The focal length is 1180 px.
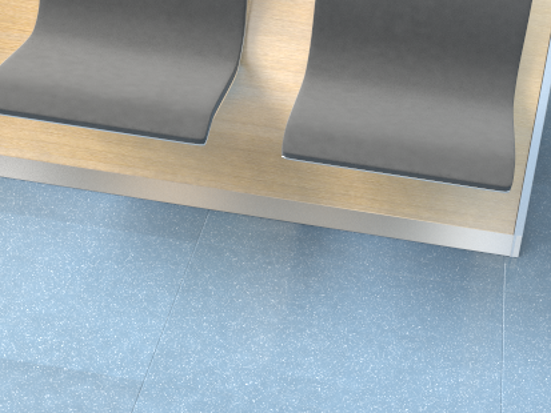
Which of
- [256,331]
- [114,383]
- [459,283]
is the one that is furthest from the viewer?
[459,283]

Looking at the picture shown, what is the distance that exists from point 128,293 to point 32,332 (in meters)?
0.24

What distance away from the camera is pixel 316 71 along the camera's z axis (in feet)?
9.11

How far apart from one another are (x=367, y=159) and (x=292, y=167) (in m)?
0.46

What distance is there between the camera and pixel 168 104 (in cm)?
255

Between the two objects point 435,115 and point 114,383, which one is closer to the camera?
point 114,383

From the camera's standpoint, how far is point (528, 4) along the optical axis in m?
2.67

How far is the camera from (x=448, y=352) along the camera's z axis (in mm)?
2577

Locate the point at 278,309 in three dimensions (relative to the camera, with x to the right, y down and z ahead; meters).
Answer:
(0.01, 0.23, 2.66)

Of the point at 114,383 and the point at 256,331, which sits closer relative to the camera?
the point at 114,383

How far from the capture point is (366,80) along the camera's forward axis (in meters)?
2.76

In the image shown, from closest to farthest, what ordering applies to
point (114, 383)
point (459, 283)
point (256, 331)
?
point (114, 383) → point (256, 331) → point (459, 283)

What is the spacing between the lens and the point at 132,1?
9.25 feet

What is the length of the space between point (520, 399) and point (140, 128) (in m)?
0.99

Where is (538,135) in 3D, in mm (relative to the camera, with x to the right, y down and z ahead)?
(629, -171, 2804)

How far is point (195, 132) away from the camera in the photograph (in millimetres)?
2513

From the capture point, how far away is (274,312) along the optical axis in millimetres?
2649

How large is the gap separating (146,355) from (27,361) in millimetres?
242

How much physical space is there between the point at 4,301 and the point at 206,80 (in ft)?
2.17

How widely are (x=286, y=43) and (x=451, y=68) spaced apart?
1.31 ft

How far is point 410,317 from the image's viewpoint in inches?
105

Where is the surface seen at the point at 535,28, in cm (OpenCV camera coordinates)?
(61, -42, 275)

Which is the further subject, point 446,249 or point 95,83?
point 446,249
